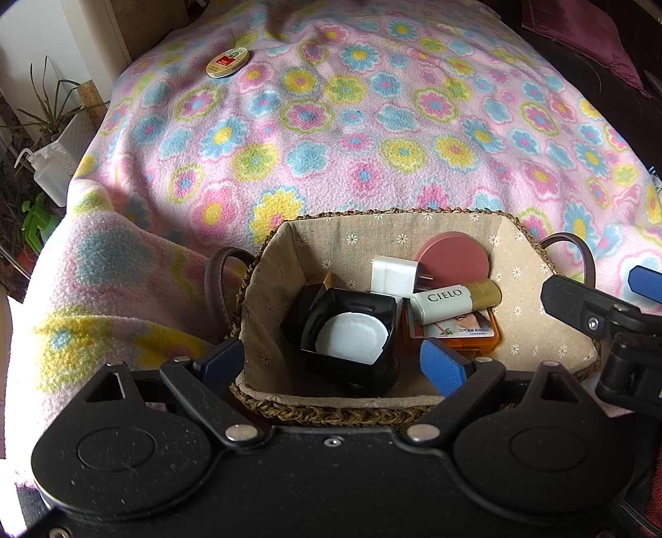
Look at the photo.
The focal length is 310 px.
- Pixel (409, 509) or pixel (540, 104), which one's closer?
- pixel (409, 509)
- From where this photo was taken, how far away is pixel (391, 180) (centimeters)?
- 27.8 cm
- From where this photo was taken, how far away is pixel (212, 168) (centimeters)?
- 29.3 cm
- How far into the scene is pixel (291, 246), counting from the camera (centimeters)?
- 26.3 cm
